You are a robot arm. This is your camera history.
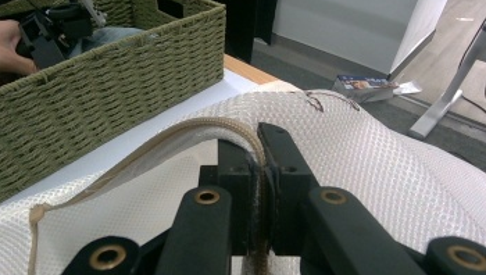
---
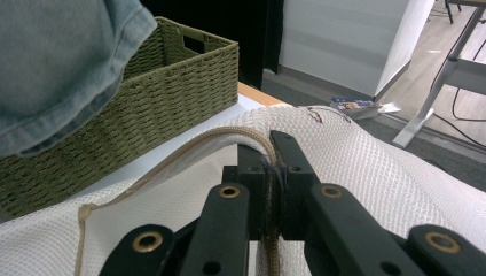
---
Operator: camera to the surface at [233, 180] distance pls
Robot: ~8.5 centimetres
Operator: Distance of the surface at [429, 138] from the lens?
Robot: ~135.3 centimetres
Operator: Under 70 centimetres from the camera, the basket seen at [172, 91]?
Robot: yes
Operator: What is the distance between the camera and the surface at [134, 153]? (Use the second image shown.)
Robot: ~36.6 centimetres
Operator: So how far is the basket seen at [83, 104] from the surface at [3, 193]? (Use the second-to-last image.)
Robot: ~12.2 centimetres
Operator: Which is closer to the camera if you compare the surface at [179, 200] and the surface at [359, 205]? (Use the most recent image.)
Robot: the surface at [359, 205]
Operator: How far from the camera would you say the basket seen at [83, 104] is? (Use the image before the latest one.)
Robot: ~31.7 centimetres
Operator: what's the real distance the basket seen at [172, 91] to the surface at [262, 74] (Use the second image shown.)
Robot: ~109.0 centimetres
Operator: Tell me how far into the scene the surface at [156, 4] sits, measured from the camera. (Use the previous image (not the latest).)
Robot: ~50.4 centimetres
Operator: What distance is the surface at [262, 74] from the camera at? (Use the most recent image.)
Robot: ~139.4 centimetres
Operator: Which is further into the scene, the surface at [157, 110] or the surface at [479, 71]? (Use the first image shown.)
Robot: the surface at [479, 71]
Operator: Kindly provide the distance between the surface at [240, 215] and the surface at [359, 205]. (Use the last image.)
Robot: ~3.2 centimetres
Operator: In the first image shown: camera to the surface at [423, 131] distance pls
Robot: ~132.6 centimetres
